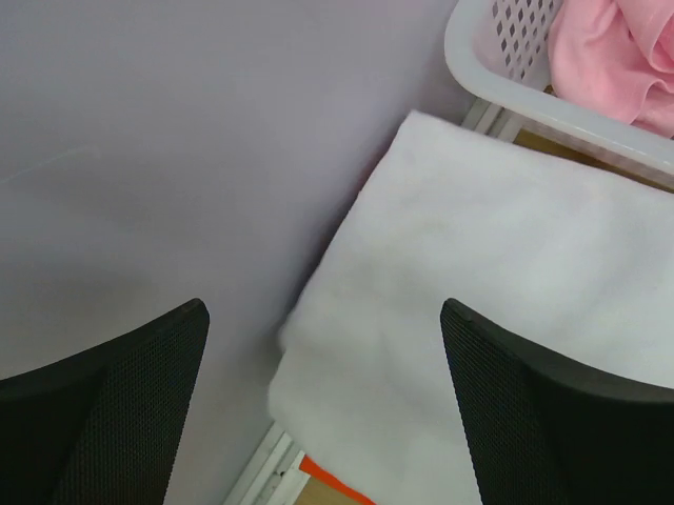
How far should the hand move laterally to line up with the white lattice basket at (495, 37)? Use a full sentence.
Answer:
Laterally, the white lattice basket at (495, 37) lies away from the gripper tips by 0.097 meters to the right.
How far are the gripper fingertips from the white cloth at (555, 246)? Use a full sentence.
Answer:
The distance from the fingertips to the white cloth at (555, 246) is 0.128 meters.
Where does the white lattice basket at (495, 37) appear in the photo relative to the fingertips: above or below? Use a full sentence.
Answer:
In the photo, the white lattice basket at (495, 37) is above the fingertips.
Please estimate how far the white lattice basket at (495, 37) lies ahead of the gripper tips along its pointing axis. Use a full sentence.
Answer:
The fingertips would draw level with the white lattice basket at (495, 37) after a forward move of 0.169 meters.
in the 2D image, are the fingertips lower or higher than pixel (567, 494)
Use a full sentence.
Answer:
The fingertips are higher in the 2D image.
